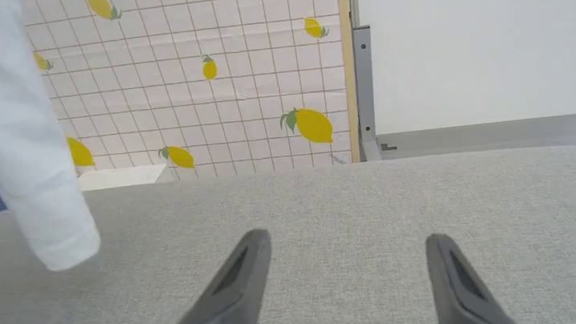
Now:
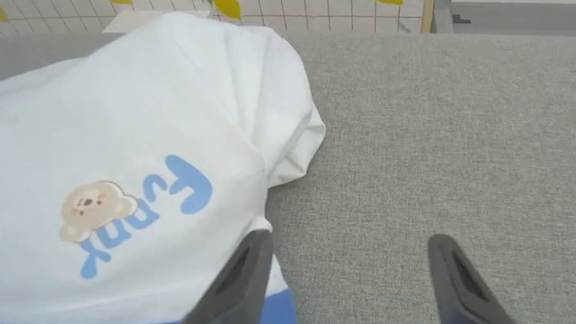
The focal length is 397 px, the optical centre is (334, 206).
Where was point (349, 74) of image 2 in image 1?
[268, 204]
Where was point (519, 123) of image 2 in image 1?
[401, 225]
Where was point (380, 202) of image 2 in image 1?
[288, 303]
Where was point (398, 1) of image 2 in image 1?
[328, 139]
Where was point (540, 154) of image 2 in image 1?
[417, 247]
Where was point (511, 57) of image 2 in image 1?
[397, 175]
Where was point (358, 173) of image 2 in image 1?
[270, 282]
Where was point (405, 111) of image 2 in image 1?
[311, 227]
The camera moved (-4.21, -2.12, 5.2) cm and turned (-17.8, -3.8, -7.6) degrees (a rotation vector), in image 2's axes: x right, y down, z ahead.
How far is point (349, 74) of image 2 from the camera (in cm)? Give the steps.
In image 1: (268, 204)
Lens distortion: small
With the camera's turn undone = (268, 204) rotated by (17.8, 3.8, 7.6) degrees = (301, 70)
Disparity in x = 301 - 349 = -48 px
Pixels from centre = 301 - 334 = -33 px
Depth = (focal length * move right - pixels from centre * move ahead) / disparity = (397 * (-4.21) - (-33) * 5.2) / (-48) = (-1671.37 - (-171.6)) / (-48) = -1499.77 / (-48) = 31.2 cm
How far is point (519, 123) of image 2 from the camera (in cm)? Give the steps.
In image 1: (401, 225)
Lens distortion: small
With the camera's turn undone = (401, 225) rotated by (17.8, 3.8, 7.6) degrees = (436, 110)
Disparity in x = 436 - 519 = -83 px
Pixels from centre = 436 - 334 = 102 px
Depth = (focal length * move right - pixels from centre * move ahead) / disparity = (397 * (-4.21) - 102 * 5.2) / (-83) = (-1671.37 - 530.4) / (-83) = -2201.77 / (-83) = 26.5 cm
